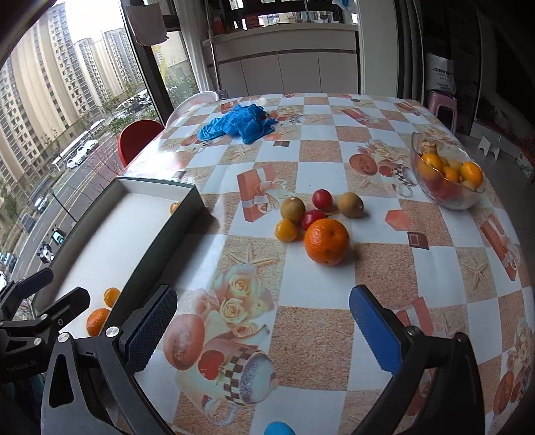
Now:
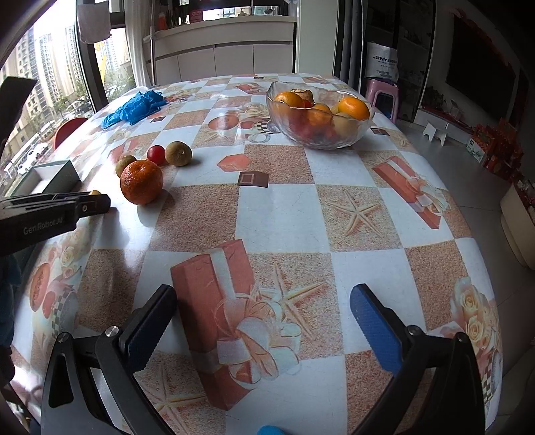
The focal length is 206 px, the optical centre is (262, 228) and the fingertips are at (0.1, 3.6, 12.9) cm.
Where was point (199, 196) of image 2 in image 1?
[385, 256]
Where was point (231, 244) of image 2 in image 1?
[417, 301]
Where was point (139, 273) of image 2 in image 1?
[353, 331]
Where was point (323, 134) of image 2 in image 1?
[455, 197]
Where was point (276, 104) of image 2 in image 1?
[424, 165]
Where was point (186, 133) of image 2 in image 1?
[332, 172]
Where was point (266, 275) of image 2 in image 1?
[439, 323]
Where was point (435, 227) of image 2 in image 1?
[513, 279]
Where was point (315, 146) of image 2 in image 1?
[447, 206]
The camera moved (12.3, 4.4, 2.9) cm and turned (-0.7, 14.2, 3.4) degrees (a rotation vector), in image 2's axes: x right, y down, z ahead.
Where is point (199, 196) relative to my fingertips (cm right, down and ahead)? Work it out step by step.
Same point in image 1: (385, 256)
Lens distortion: too large to triangulate
Estimated depth ≈ 16.2 cm
Right of the camera ≈ -5.2 cm
Down from the camera ≈ -2.6 cm
Offset = (right, down, depth) − fingertips = (-5.2, -2.6, 16.2) − (0.1, 3.6, 12.9) = (-5.3, -6.2, 3.3) cm
Between the fingers? no
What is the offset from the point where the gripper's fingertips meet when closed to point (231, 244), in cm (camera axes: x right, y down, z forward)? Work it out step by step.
Same point in image 1: (417, 301)
Lens distortion: too large to triangulate
Estimated depth ≈ 13.5 cm
Right of the camera = (x − centre x) × depth / focal length = (231 − 262) × 13.5 / 206 = -2.0 cm
Down from the camera = (y − centre y) × depth / focal length = (244 − 228) × 13.5 / 206 = 1.0 cm
Offset = (right, down, depth) − fingertips = (-2.0, 1.0, 13.5) − (0.1, 3.6, 12.9) = (-2.1, -2.6, 0.6) cm
Between the fingers? no
